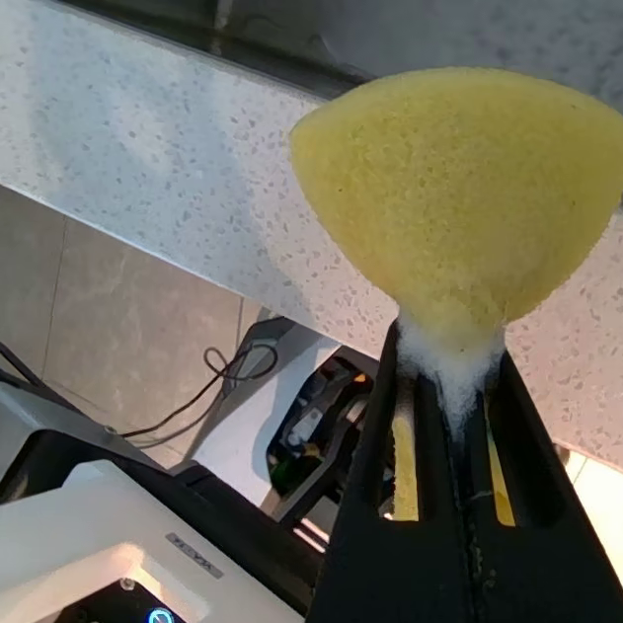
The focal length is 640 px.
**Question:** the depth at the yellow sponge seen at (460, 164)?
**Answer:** 3.8 in.

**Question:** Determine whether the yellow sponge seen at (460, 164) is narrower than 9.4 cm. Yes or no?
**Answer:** Yes.

